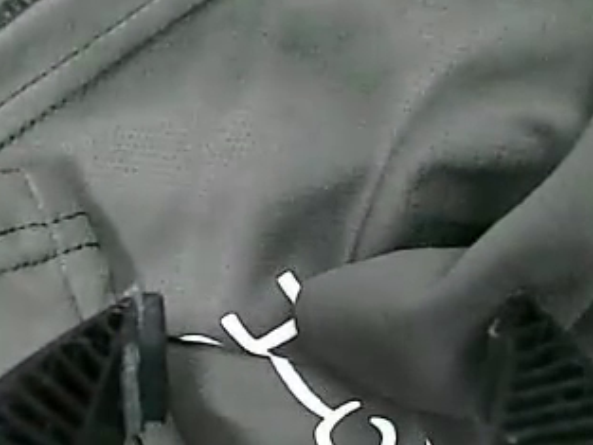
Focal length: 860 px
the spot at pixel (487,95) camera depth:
151 mm
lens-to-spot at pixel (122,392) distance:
117 mm
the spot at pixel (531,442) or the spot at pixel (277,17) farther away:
The spot at pixel (277,17)
